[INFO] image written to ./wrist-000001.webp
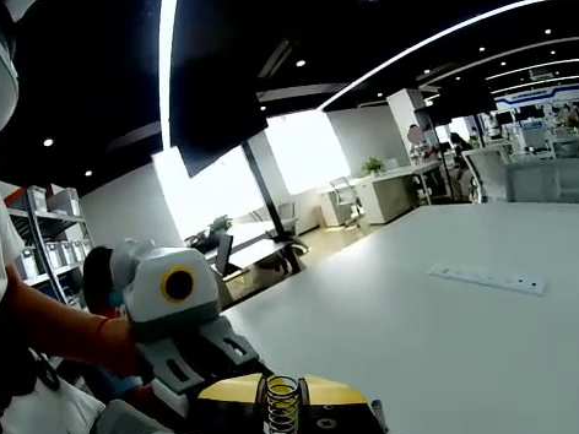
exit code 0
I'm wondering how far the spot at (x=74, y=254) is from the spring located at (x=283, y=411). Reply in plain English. About 287 centimeters.
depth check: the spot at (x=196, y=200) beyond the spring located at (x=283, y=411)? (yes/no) Yes
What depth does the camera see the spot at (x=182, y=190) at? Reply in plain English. Roughly 420 centimeters from the viewpoint.
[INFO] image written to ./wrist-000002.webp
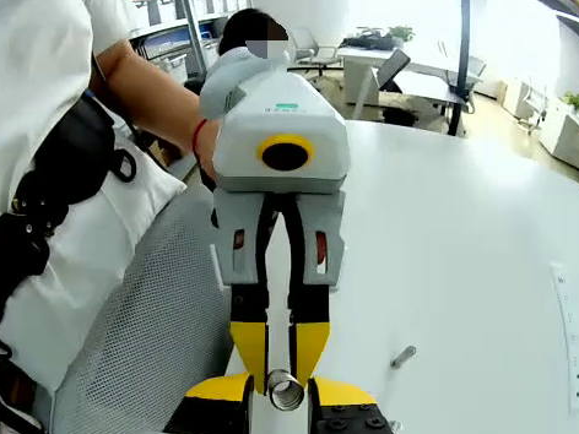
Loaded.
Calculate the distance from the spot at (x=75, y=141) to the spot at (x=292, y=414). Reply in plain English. approx 34 centimeters
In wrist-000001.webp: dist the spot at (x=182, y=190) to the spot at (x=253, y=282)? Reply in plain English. 221 centimeters or so.
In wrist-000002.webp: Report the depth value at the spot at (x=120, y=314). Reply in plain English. It's about 21 centimeters away.
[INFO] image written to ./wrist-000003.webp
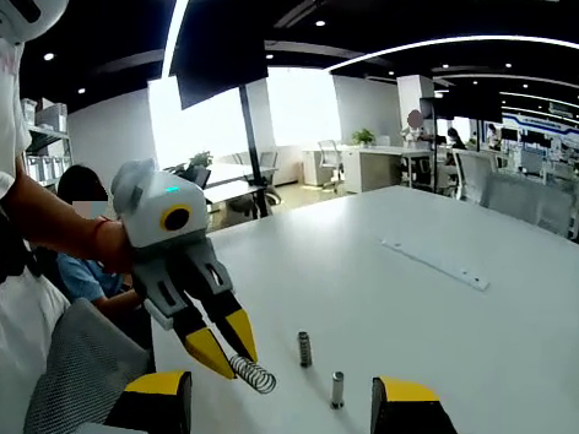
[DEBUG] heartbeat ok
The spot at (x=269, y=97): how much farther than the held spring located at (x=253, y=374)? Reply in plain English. 446 centimeters behind.
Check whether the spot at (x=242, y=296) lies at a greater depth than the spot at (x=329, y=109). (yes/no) No
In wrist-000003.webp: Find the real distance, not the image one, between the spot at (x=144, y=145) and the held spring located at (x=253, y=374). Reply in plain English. The distance is about 454 centimeters.
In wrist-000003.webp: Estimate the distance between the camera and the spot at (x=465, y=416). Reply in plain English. 18 centimeters or so.
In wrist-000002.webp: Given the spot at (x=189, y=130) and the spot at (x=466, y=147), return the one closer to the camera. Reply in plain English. It's the spot at (x=189, y=130).
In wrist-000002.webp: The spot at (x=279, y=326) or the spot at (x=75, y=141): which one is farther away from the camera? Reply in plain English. Looks like the spot at (x=279, y=326).
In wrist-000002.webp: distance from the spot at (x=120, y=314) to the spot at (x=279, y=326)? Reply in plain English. About 19 centimeters apart.
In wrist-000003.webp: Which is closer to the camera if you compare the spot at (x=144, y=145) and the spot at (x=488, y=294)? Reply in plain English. It's the spot at (x=488, y=294).
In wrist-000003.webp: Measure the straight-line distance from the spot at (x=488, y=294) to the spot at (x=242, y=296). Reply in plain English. 49 centimeters or so.
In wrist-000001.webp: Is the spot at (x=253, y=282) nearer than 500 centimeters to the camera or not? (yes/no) Yes
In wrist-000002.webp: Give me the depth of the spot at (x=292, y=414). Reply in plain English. It's 23 centimeters away.
